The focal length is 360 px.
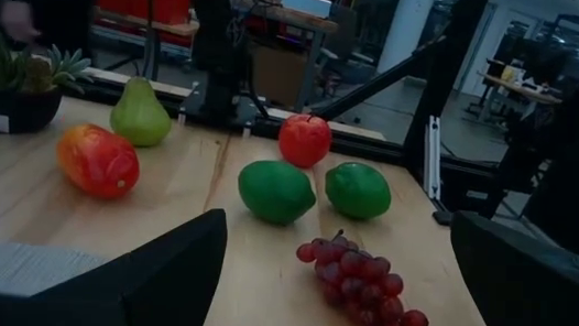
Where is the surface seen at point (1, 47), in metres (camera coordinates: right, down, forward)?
(-0.315, -0.126, 0.412)

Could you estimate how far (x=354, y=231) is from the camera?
0.429 meters

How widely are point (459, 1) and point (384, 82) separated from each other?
16.8cm

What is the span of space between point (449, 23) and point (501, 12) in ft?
17.495

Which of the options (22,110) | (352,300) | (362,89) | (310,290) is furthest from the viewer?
(362,89)

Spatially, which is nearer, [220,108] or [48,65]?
[48,65]

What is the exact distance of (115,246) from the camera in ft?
1.049

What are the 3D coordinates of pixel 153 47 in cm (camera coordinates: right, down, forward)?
(-87.1, -74.0, 235.7)

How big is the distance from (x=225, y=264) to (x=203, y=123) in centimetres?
34.1

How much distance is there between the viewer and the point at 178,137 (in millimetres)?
555

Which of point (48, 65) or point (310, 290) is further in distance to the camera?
point (48, 65)

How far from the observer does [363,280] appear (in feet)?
0.962

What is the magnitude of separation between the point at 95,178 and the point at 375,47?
504.4 centimetres

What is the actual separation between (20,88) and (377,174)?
43.2 centimetres

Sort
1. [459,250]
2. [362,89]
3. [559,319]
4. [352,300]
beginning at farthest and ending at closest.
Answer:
[362,89] → [352,300] → [459,250] → [559,319]

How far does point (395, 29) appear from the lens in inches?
188.57

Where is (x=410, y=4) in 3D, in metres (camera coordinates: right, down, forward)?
(1.613, -2.111, 4.662)

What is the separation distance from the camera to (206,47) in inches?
21.74

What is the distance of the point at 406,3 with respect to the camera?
4.667 metres

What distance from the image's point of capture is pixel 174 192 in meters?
0.418

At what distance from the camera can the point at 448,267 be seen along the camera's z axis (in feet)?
1.331

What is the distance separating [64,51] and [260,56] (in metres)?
2.087
